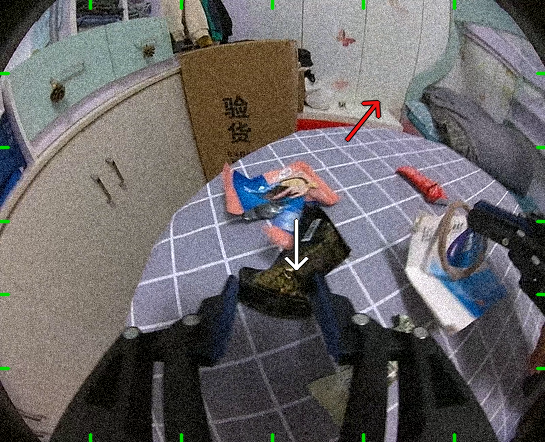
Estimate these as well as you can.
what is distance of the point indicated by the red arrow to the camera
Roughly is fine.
1173 mm

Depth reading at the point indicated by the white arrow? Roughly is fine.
109 mm

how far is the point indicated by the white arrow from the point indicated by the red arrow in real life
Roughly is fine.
1583 mm

